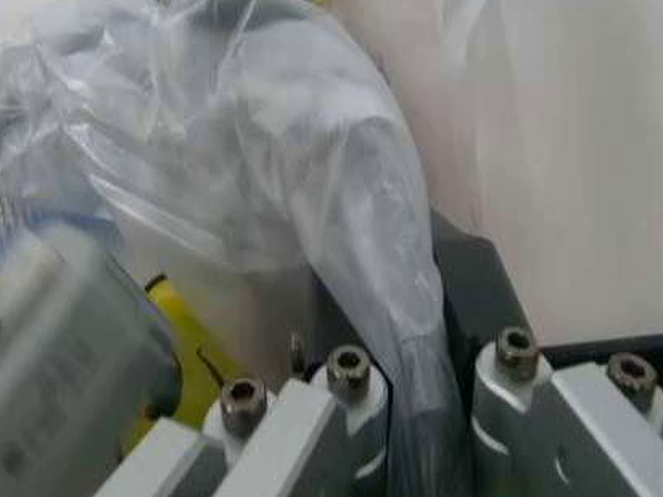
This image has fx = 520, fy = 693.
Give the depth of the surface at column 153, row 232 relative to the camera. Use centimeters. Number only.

13.7

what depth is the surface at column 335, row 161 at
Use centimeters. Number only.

9.5

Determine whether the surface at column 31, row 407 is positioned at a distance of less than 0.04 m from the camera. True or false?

false

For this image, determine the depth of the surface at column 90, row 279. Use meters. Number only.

0.098

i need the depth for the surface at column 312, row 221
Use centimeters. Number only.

9.9

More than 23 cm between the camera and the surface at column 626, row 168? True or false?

true

